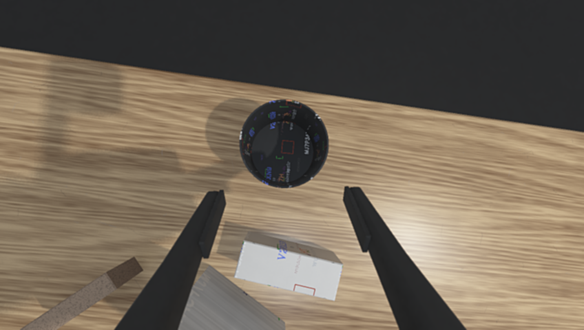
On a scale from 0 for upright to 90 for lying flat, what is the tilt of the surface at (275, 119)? 4°
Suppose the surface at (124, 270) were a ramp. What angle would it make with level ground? 90°
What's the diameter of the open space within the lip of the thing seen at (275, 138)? 57 mm
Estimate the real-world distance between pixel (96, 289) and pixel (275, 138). 170 mm
